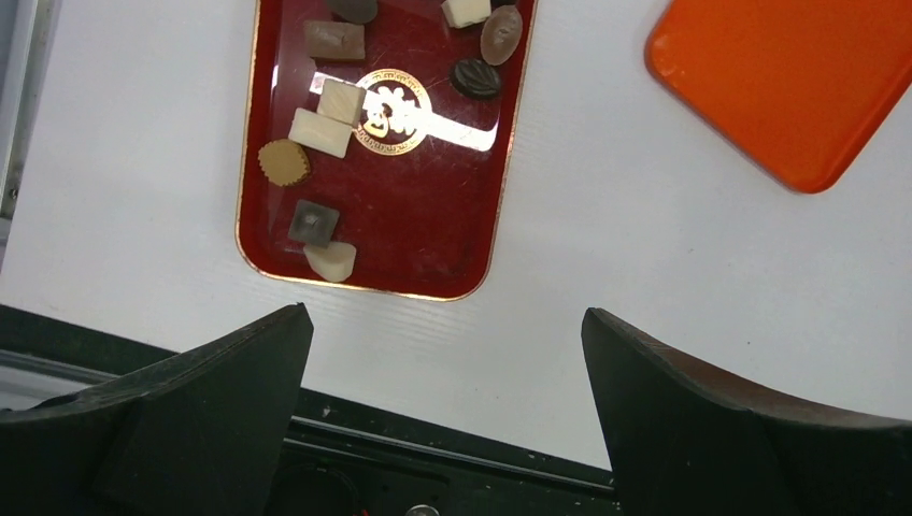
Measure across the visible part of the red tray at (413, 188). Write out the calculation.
Real size ~ 16.8 cm
Edges: (248, 122), (508, 152)
Apparent size = sqrt((508 - 248)**2 + (152 - 122)**2) = 262 px
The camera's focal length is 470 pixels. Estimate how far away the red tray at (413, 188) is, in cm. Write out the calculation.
Depth = focal length * real size / apparent size = 470 * 16.8 / 262 = 30.1 cm
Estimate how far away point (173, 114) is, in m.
0.298
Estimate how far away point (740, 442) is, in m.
0.065
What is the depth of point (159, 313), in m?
0.319
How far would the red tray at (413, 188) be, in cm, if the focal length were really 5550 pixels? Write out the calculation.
Depth = focal length * real size / apparent size = 5550 * 16.8 / 262 = 355.9 cm
